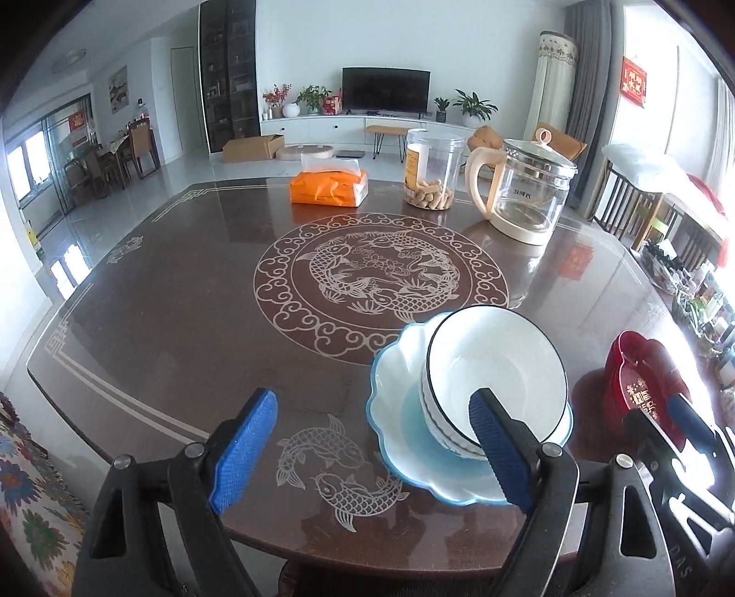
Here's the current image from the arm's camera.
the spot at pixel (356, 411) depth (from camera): 0.25 m
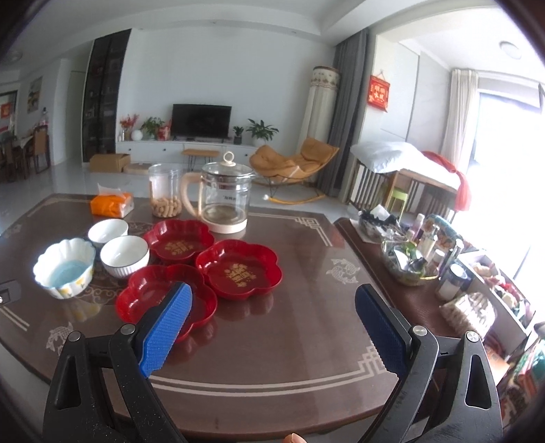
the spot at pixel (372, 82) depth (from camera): 1.87 m
